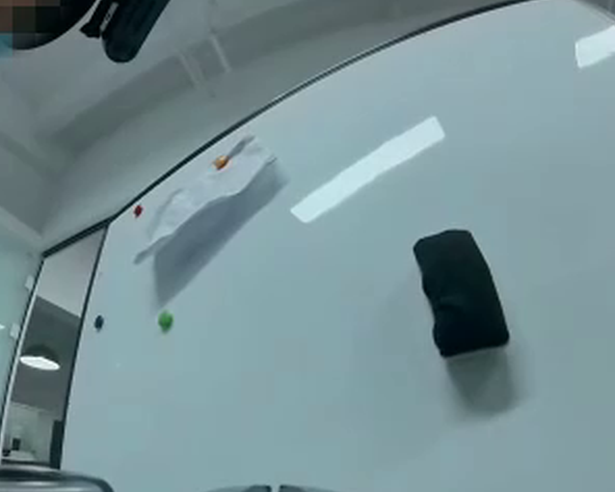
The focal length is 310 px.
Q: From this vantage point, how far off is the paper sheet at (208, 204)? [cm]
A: 49.4 cm.
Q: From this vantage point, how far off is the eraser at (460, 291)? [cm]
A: 24.6 cm.
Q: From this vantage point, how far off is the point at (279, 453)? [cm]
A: 26.2 cm.
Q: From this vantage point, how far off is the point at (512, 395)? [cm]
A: 20.9 cm.
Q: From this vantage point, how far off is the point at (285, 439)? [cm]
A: 26.9 cm.
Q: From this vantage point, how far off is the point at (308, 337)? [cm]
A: 32.4 cm.
